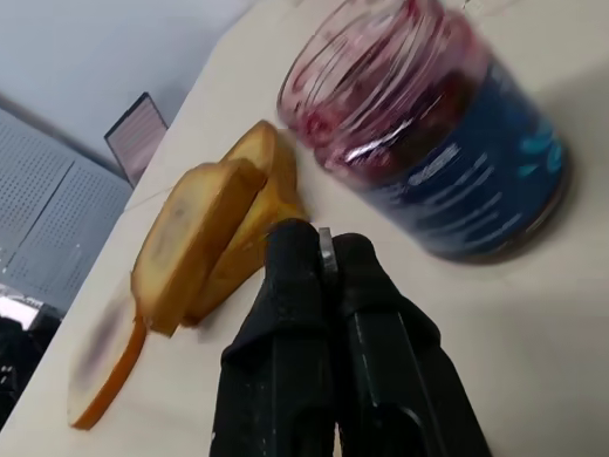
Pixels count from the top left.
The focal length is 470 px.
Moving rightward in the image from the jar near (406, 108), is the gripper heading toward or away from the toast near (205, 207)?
away from
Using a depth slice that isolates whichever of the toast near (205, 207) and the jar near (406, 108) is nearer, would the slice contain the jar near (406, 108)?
yes
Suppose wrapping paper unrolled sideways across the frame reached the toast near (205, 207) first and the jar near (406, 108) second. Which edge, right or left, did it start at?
left
